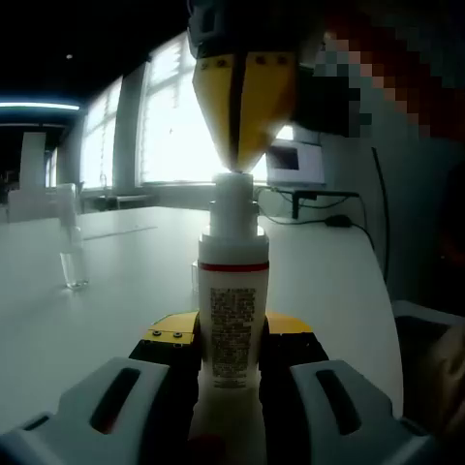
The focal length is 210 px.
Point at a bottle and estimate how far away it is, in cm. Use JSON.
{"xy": [233, 265], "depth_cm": 7.5}
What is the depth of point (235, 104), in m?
0.08
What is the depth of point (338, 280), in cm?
22.4
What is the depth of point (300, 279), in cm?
23.8
